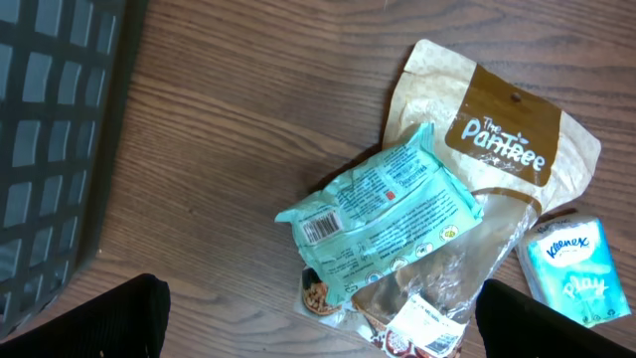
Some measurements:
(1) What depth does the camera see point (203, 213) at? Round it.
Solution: ~0.28 meters
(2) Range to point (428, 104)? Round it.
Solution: ~0.22 meters
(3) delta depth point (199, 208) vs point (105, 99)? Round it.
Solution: ~0.05 meters
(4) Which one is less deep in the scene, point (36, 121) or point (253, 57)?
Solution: point (36, 121)
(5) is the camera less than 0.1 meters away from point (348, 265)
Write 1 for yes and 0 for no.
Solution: 0
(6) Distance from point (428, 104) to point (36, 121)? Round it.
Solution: ~0.23 meters
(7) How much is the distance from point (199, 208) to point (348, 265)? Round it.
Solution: ~0.14 meters
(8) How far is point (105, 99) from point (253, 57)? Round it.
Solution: ~0.11 meters
